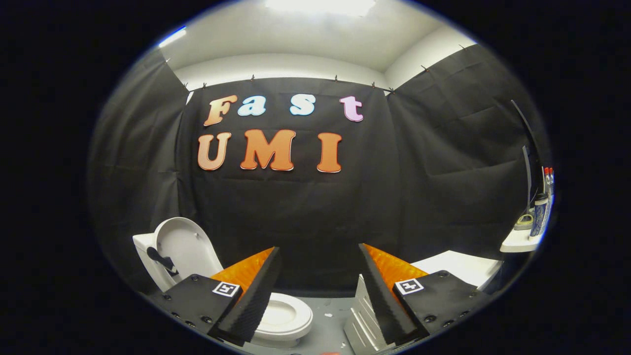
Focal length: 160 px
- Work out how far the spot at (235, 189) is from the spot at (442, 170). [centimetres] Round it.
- 146 cm.
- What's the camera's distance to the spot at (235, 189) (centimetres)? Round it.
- 105 cm.
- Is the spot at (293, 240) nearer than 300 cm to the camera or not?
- Yes.
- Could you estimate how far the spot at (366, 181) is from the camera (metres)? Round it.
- 1.15 m.
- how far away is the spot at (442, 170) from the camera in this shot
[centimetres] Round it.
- 86 cm.
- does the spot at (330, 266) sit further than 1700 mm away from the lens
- No.
